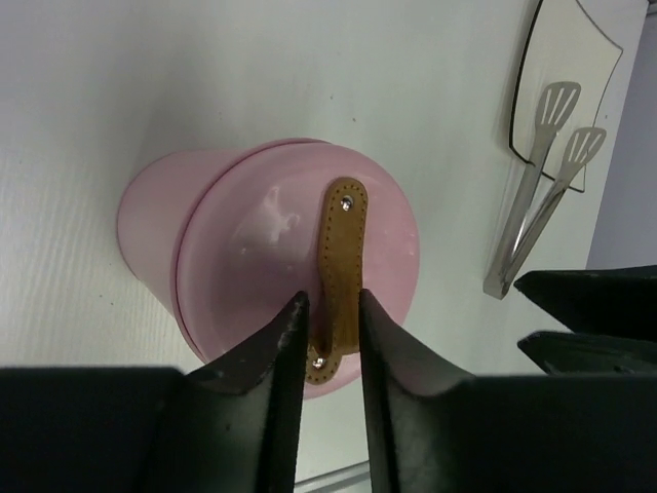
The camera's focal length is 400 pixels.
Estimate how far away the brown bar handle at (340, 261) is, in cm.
16.2
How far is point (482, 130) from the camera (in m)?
0.46
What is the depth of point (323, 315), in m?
0.16
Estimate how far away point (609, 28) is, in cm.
59.2
